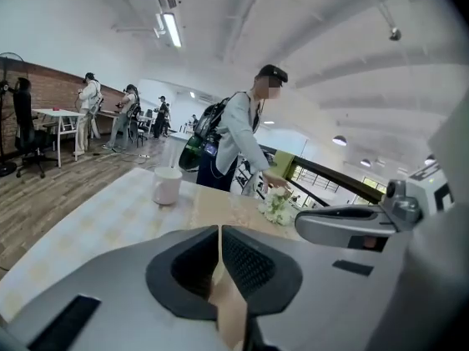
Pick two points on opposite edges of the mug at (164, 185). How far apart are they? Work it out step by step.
True size ≈ 7.0 cm
Opposite edges: (154, 185), (180, 187)
Apparent size = √((180 - 154)² + (187 - 185)²) = 26 px
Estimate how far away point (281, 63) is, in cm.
269.9
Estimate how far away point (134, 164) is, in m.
2.047
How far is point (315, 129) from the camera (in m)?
4.162
